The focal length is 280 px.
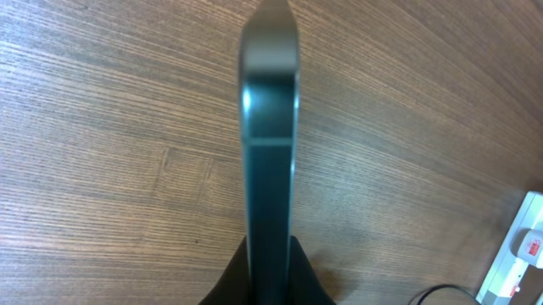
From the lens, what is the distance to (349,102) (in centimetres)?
26.7

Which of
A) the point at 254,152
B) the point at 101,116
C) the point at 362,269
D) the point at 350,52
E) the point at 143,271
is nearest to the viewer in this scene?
the point at 254,152

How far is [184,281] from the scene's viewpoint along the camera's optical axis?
24.6 centimetres

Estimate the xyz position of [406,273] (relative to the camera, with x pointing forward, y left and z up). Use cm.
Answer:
(36.3, -17.9, -15.9)

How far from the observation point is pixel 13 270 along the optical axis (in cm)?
19.5

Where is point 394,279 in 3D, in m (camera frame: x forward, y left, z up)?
(0.356, -0.159, -0.164)

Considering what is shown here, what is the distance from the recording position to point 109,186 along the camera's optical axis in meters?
0.21

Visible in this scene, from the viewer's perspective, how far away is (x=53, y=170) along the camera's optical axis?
0.19 meters

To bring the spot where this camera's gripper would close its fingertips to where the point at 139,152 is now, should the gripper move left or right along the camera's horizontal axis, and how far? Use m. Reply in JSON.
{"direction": "left", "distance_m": 0.100}

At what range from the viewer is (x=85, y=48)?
0.594ft

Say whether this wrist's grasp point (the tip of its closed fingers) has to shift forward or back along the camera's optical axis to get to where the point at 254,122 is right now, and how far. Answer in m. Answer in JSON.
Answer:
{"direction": "back", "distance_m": 0.048}

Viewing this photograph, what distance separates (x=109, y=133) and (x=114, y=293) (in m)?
0.13

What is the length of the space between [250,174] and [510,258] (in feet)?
1.83

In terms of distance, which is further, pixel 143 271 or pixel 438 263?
pixel 438 263

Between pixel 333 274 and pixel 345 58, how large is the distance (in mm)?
235

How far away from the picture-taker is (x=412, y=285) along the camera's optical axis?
374 mm

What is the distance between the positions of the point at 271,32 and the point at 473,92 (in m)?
0.38

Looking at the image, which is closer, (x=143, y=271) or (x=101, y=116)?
(x=101, y=116)

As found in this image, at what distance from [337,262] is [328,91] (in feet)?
0.62

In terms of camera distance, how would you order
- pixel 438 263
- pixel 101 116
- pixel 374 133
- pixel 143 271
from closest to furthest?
pixel 101 116 < pixel 143 271 < pixel 374 133 < pixel 438 263

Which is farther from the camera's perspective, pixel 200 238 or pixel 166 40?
pixel 200 238

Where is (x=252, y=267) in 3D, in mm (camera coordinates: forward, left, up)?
(63, 5, -26)

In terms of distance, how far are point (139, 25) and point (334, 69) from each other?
163mm

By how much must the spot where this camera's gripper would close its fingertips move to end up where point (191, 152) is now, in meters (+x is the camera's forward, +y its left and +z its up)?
(0.127, 0.064, 0.034)

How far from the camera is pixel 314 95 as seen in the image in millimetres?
252

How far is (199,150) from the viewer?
0.23 meters

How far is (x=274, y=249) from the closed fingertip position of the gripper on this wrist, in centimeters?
3.7
